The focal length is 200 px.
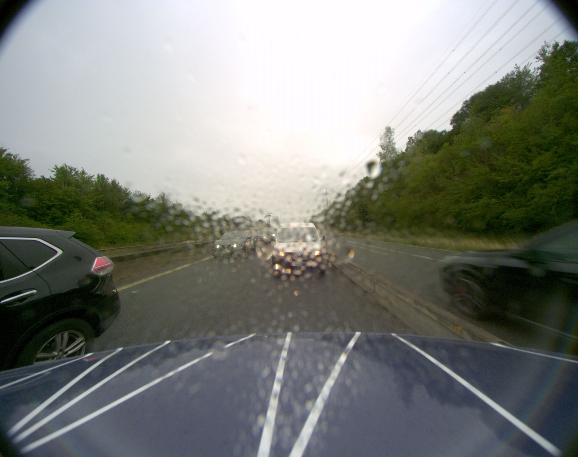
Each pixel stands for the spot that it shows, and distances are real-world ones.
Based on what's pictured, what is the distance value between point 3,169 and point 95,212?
10.0 metres

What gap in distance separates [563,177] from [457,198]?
6274 mm

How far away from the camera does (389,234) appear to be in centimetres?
2460

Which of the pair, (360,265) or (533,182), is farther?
(533,182)

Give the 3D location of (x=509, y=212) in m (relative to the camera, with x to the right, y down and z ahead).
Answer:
(13.01, -1.11, 12.04)

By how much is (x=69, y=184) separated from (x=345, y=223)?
1982 inches

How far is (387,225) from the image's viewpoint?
2654cm

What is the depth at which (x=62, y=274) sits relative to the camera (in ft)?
7.20

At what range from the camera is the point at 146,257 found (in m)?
8.58

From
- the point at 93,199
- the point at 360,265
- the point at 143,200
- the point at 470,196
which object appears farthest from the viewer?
the point at 143,200

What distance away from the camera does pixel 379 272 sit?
7304mm

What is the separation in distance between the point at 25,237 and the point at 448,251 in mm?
37961

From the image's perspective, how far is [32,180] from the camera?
28595mm

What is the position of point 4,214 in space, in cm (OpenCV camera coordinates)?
(-3170, -182, 2255)

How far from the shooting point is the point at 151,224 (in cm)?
4384

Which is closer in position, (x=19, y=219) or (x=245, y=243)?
(x=245, y=243)

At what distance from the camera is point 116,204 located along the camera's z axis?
125 feet

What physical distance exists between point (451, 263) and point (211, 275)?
9.68 meters

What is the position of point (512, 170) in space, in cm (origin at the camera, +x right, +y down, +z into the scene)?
(1249, -338, 1138)

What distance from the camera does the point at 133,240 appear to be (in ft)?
116

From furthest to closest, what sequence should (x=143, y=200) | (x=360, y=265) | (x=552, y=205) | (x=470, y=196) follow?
(x=143, y=200), (x=470, y=196), (x=552, y=205), (x=360, y=265)

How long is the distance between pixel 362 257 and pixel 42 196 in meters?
41.8
